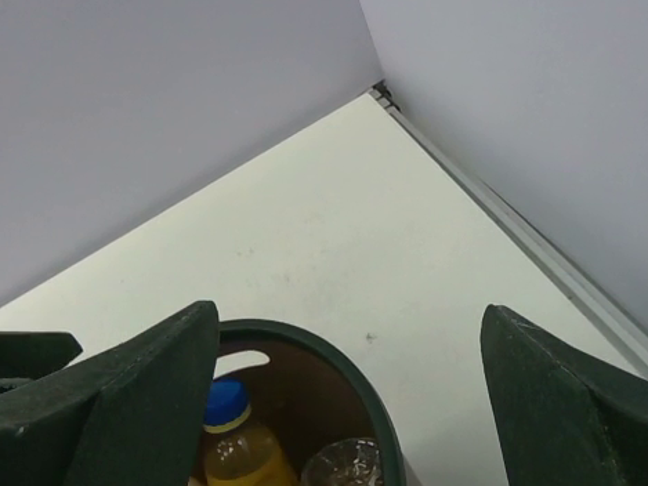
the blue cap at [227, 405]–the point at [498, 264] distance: 334 mm
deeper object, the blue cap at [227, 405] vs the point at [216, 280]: the point at [216, 280]
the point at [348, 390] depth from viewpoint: 273 mm
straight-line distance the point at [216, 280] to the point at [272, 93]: 283 mm
